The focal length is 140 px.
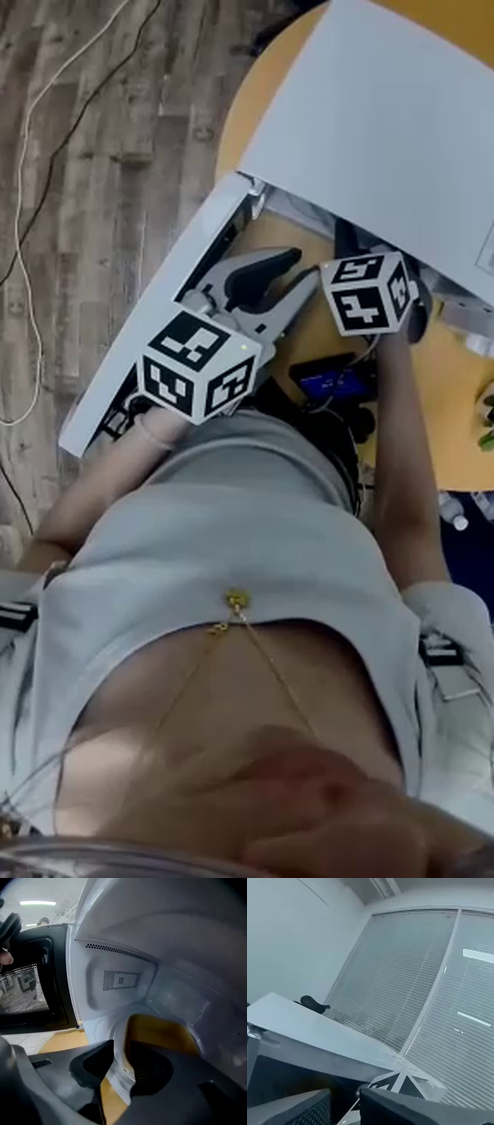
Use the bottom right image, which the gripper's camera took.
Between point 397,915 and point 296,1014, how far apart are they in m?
1.77

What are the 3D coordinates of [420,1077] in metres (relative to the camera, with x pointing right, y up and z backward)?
(0.112, -0.156, -0.262)

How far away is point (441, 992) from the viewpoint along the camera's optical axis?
980 millimetres

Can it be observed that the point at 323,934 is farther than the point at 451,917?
Yes

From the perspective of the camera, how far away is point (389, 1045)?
102.1 cm

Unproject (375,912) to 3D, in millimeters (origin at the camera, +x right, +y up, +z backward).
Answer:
(102, 1235, -1790)

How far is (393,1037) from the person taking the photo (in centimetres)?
103.0

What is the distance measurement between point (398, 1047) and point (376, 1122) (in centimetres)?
97.0

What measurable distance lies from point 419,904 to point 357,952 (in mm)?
918

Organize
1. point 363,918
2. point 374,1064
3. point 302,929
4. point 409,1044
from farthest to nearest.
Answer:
point 363,918, point 302,929, point 409,1044, point 374,1064

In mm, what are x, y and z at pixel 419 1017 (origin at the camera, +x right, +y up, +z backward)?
(356, -107, -976)

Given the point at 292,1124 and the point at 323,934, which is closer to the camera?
the point at 292,1124

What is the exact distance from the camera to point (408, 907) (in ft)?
4.86

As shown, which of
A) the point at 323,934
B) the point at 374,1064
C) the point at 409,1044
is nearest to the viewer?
the point at 374,1064

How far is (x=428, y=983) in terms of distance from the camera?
106.6cm

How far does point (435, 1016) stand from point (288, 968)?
56.92 inches

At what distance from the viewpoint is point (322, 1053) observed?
13.8 cm

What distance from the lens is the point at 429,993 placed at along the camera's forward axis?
3.385 ft

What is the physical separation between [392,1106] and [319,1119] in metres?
0.06

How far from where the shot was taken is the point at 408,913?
148.3 cm

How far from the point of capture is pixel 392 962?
132.8 centimetres

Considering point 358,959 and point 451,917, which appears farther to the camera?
point 358,959

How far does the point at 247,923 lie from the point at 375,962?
1356 mm
